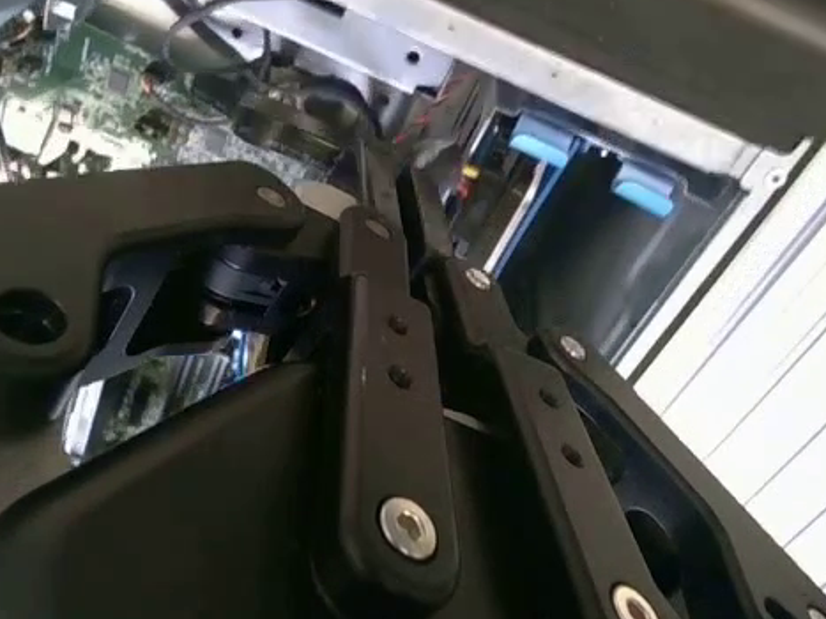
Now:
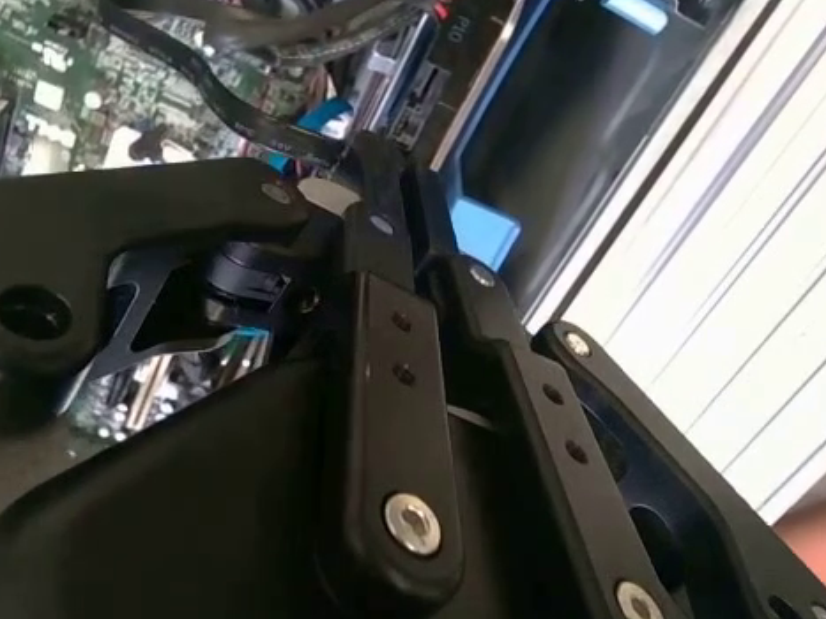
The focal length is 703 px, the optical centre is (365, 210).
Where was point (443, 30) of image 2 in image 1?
[464, 209]
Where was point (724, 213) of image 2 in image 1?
[781, 300]
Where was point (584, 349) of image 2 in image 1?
on the gripper
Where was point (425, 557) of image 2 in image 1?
on the gripper
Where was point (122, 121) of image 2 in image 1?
hidden
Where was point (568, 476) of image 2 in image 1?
on the gripper
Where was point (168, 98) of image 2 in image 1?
hidden
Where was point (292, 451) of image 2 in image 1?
on the gripper
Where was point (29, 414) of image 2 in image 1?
on the gripper
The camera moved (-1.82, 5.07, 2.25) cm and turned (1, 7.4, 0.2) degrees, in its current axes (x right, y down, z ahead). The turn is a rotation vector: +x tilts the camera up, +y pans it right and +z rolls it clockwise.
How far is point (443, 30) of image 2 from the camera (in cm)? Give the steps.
Same point in image 1: (464, 209)
Lens distortion: small
Without the rotation = (464, 209) rotated by (-1, -7.4, -0.2) degrees = (373, 221)
Disparity in y = 221 - 30 = 191 px
Pixels from centre = 221 - 210 = 11 px
Depth = (focal length * move down - pixels from centre * move ahead) / disparity = (703 * 5.07 - 11 * 2.25) / 191 = (3564.21 - 24.75) / 191 = 3539.46 / 191 = 18.5 cm
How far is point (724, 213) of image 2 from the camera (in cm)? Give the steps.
Same point in image 1: (781, 300)
Lens distortion: small
Without the rotation = (781, 300) rotated by (-1, -7.4, -0.2) degrees = (668, 305)
Disparity in y = 305 - 213 = 92 px
Pixels from centre = 305 - 210 = 95 px
Depth = (focal length * move down - pixels from centre * move ahead) / disparity = (703 * 5.07 - 95 * 2.25) / 92 = (3564.21 - 213.75) / 92 = 3350.46 / 92 = 36.4 cm
